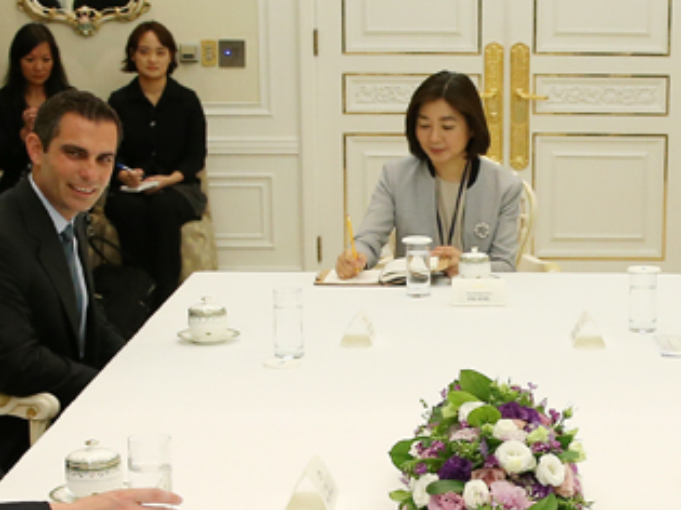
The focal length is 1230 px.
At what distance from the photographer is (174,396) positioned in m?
2.41

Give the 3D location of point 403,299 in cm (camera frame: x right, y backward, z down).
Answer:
(17, -324, 12)

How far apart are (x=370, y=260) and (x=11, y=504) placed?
225cm

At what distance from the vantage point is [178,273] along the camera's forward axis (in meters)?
5.75

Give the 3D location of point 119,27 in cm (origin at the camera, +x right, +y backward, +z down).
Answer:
(-105, -605, -110)

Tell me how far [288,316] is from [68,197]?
28.4 inches

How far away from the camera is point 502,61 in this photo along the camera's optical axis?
19.5 ft

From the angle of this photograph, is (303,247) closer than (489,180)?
No

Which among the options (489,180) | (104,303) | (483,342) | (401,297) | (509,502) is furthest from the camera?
(104,303)

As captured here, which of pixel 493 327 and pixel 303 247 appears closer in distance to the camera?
pixel 493 327

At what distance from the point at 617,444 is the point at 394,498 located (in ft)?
1.71

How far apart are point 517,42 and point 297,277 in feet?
8.97

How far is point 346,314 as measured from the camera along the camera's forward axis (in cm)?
307

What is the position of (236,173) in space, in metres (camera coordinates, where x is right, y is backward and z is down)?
(-0.50, -6.16, -0.40)

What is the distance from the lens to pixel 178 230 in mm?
5768

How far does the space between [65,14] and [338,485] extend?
14.9 feet

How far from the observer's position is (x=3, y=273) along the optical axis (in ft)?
9.40

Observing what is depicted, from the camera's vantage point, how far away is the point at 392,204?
4017 millimetres

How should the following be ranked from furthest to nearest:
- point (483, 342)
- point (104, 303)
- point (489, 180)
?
point (104, 303)
point (489, 180)
point (483, 342)

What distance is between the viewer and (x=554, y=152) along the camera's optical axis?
19.7 ft

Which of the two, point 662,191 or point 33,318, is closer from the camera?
point 33,318

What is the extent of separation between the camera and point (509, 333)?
2.84 m

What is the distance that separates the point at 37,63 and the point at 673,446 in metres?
4.39
